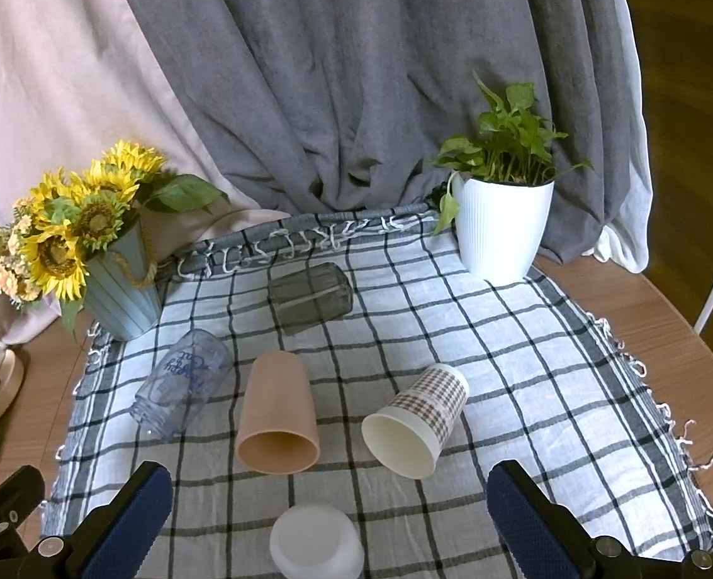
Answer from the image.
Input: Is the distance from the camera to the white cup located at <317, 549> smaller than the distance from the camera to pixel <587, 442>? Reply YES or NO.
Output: YES.
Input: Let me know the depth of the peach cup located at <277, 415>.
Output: Approximately 30.4 centimetres.
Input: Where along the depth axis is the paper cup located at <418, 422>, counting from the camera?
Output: Approximately 28.7 centimetres.
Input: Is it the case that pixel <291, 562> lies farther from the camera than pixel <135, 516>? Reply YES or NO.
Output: YES.
